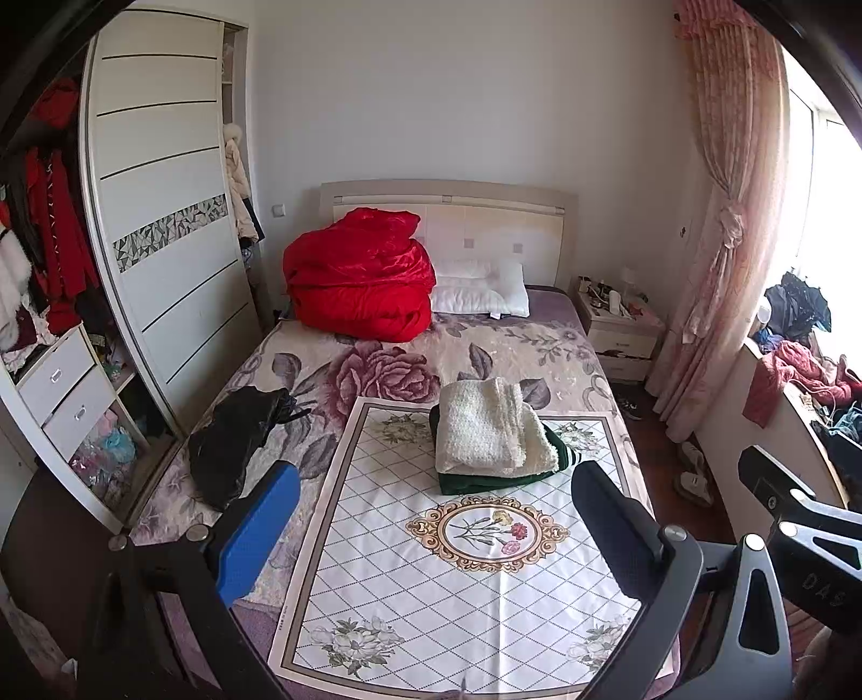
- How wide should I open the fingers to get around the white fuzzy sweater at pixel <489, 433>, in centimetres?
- 26.4 centimetres.
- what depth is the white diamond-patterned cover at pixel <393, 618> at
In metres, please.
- 0.504 metres.
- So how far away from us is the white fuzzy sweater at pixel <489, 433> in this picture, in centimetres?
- 77.8 centimetres.
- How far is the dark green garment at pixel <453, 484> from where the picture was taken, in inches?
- 29.5 inches.
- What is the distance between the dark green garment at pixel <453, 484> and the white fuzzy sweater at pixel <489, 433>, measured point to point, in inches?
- 5.9 inches.
